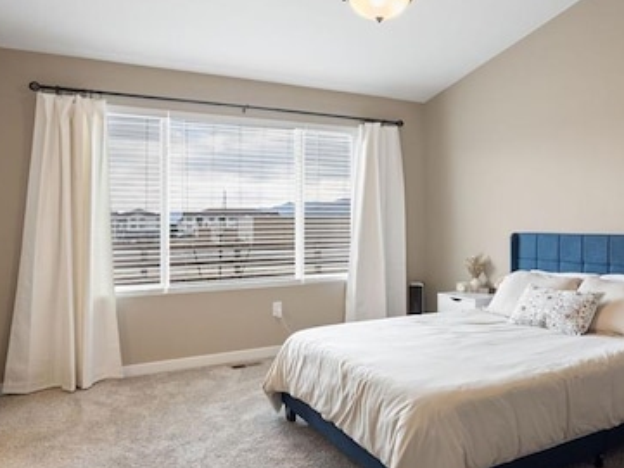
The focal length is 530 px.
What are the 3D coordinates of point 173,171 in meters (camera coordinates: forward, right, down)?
(4.85, -1.17, -0.53)

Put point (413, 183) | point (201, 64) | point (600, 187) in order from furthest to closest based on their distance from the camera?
point (413, 183)
point (201, 64)
point (600, 187)

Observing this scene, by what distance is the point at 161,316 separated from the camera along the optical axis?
15.5ft

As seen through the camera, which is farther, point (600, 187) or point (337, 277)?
point (337, 277)

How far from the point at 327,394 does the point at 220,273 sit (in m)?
2.50

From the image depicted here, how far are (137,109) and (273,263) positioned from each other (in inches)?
69.9

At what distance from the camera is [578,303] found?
3143 millimetres

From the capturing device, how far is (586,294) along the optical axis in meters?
3.18

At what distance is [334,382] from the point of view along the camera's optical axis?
2.68m

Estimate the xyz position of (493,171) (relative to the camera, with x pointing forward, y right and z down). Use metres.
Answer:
(4.81, 1.73, -0.59)

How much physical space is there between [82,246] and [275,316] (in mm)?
1744

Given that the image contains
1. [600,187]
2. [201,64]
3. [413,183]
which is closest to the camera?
[600,187]

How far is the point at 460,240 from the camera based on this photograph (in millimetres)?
5258

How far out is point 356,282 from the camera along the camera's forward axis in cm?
529

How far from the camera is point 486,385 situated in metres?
2.17

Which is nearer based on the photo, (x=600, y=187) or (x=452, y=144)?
(x=600, y=187)

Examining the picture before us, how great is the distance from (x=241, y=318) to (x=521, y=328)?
2651mm

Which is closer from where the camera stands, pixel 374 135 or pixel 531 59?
pixel 531 59

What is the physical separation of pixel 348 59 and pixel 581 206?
2.37m

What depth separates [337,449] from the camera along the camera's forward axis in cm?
293

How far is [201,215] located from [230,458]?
248 centimetres

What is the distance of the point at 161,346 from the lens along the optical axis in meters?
4.72

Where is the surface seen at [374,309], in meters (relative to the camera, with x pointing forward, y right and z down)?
(5.34, 0.66, 0.78)
